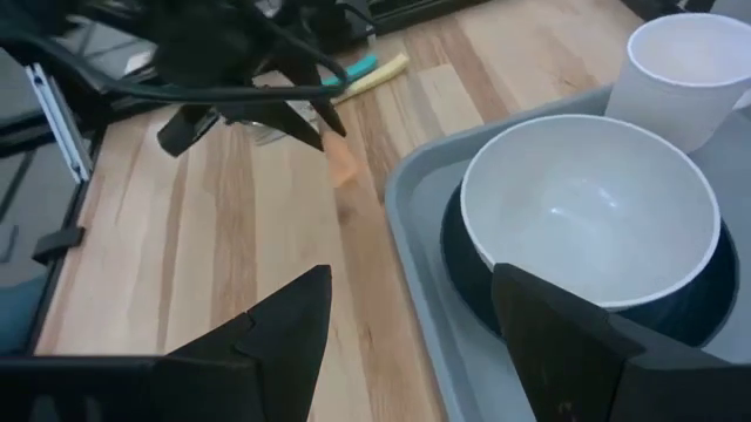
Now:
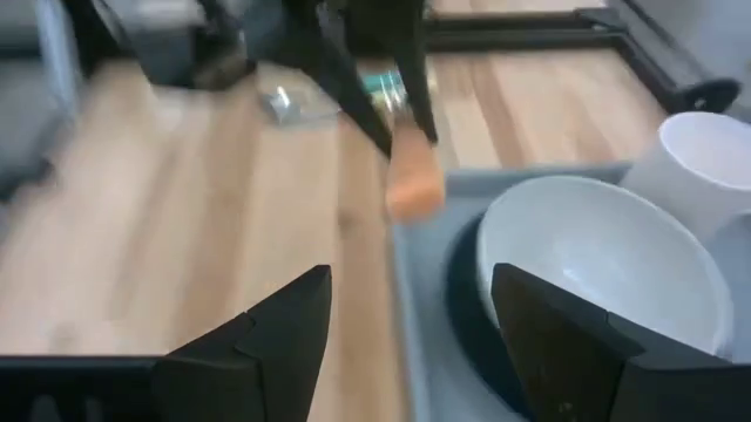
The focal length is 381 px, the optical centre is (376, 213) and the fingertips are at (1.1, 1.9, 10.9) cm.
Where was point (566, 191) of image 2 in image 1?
[544, 132]
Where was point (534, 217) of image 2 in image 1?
[516, 165]
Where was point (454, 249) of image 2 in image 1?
[446, 214]
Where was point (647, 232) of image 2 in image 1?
[632, 153]
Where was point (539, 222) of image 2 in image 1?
[523, 169]
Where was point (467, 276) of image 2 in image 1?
[463, 238]
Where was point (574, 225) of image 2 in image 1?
[559, 163]
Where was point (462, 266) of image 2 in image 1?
[456, 231]
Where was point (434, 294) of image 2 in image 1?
[438, 262]
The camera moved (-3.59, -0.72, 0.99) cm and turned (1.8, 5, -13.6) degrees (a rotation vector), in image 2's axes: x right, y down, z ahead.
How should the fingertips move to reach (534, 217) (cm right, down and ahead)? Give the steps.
In image 1: (516, 165)
Lens distortion: small
Without the rotation = (516, 165) rotated by (-1.8, -5, 13.6) degrees = (485, 208)
Disparity in x = 485 - 534 = -49 px
Pixels from centre = 485 - 376 = 109 px
Depth = (focal length · move right - pixels from centre · move ahead) / disparity = (381 · (-3.59) - 109 · 0.99) / (-49) = (-1367.79 - 107.91) / (-49) = -1475.7 / (-49) = 30.1 cm
Right of the camera = (x - centre x) · depth / focal length = (534 - 376) · 30.1 / 381 = 12.5 cm
Down from the camera = (y - centre y) · depth / focal length = (217 - 213) · 30.1 / 381 = 0.3 cm
From the fingertips = (right, down, depth) - fingertips = (12.5, 0.3, 30.1) - (1.1, 1.9, 10.9) = (11.4, -1.6, 19.2) cm
Between the fingers? no
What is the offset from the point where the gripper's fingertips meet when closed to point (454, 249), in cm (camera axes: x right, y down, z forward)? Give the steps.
In image 1: (446, 214)
Lens distortion: small
Without the rotation = (446, 214) rotated by (-1.8, -5, 13.6) degrees = (409, 238)
Disparity in x = 409 - 454 = -45 px
Pixels from centre = 409 - 376 = 33 px
Depth = (focal length · move right - pixels from centre · move ahead) / disparity = (381 · (-3.59) - 33 · 0.99) / (-45) = (-1367.79 - 32.67) / (-45) = -1400.46 / (-45) = 31.1 cm
Right of the camera = (x - centre x) · depth / focal length = (454 - 376) · 31.1 / 381 = 6.4 cm
Down from the camera = (y - centre y) · depth / focal length = (249 - 213) · 31.1 / 381 = 2.9 cm
From the fingertips = (right, down, depth) - fingertips = (6.4, 2.9, 31.1) - (1.1, 1.9, 10.9) = (5.3, 1.0, 20.2) cm
Between the fingers? no
